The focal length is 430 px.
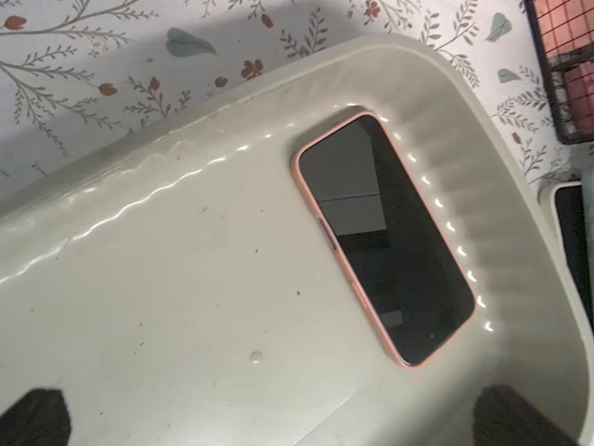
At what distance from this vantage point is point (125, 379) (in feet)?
0.774

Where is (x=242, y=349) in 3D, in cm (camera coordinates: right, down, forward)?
(-3.3, 6.7, 26.1)

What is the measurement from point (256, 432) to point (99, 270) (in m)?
0.123

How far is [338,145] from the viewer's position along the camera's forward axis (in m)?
0.284

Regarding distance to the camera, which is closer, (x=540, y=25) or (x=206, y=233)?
(x=206, y=233)

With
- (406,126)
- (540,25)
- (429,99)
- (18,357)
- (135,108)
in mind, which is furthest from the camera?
(540,25)

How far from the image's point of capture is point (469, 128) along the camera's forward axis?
0.270m

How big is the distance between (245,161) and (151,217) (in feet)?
0.212

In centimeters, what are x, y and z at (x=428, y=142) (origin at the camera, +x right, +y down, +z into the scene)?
(8.8, -5.3, 29.8)

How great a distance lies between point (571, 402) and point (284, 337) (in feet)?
0.547

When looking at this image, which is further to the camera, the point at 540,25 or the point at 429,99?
the point at 540,25

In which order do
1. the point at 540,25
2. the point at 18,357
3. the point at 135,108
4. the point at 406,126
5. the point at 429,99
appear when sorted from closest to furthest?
the point at 18,357
the point at 135,108
the point at 429,99
the point at 406,126
the point at 540,25

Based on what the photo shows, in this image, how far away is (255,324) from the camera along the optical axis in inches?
10.42

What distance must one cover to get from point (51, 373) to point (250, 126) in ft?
0.535

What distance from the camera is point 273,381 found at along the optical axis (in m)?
0.267

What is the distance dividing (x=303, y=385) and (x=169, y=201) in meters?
0.129

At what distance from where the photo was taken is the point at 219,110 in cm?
20.8

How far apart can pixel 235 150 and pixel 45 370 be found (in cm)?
15.0

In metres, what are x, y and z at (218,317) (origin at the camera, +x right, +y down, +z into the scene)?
(-0.046, 0.050, 0.256)

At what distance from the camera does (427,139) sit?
298mm

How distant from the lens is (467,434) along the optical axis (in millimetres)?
295

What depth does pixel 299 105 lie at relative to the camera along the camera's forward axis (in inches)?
10.49

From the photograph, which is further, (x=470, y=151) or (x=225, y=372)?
(x=470, y=151)
